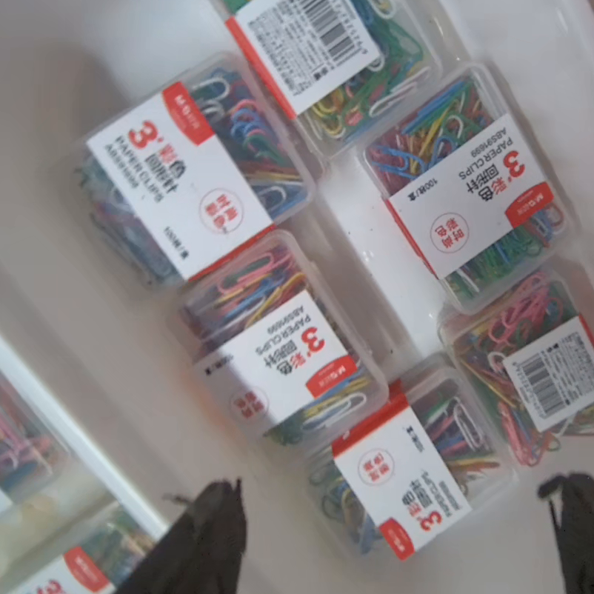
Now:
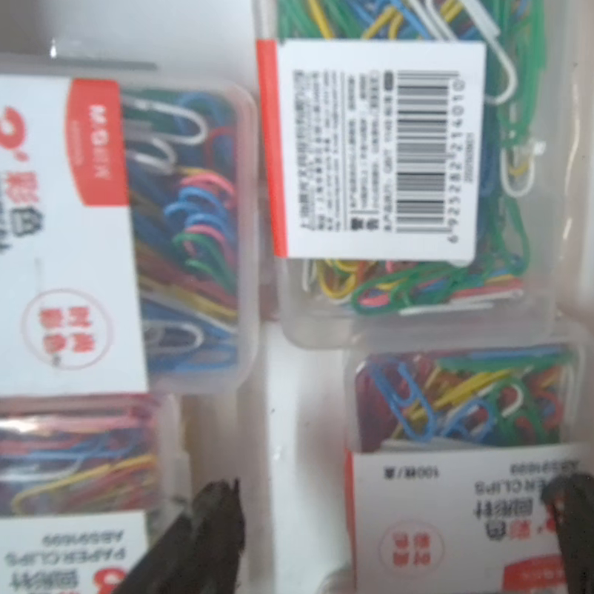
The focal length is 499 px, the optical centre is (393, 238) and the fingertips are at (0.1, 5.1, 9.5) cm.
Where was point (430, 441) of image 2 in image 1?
[425, 171]
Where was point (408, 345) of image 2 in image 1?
[383, 128]
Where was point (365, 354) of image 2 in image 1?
[364, 148]
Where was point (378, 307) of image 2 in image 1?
[359, 122]
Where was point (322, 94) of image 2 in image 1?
[266, 25]
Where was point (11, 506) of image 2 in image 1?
[245, 325]
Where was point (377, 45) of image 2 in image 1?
out of view
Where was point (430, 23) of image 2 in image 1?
out of view
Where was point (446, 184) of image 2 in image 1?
[345, 26]
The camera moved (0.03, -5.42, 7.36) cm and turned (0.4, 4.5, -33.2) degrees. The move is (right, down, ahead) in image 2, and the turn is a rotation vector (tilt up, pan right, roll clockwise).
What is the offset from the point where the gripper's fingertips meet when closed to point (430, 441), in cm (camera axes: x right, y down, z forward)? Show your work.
In image 1: (425, 171)
Lens distortion: small, but non-square pixels can throw off triangulation
Estimated depth ≈ 10.0 cm
Right of the camera ≈ 0.7 cm
Down from the camera ≈ 3.8 cm
Offset = (right, down, depth) − fingertips = (0.7, 3.8, 10.0) − (0.1, 5.1, 9.5) = (0.6, -1.3, 0.5) cm
Between the fingers? maybe
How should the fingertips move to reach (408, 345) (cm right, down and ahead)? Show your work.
In image 1: (383, 128)
Lens distortion: small, but non-square pixels can throw off triangulation
Estimated depth ≈ 9.9 cm
Right of the camera = (x − centre x) × depth / focal length = (408 − 393) × 9.9 / 499 = 0.3 cm
Down from the camera = (y − centre y) × depth / focal length = (345 − 238) × 9.9 / 499 = 2.1 cm
Offset = (right, down, depth) − fingertips = (0.3, 2.1, 9.9) − (0.1, 5.1, 9.5) = (0.2, -3.0, 0.4) cm
Between the fingers? no
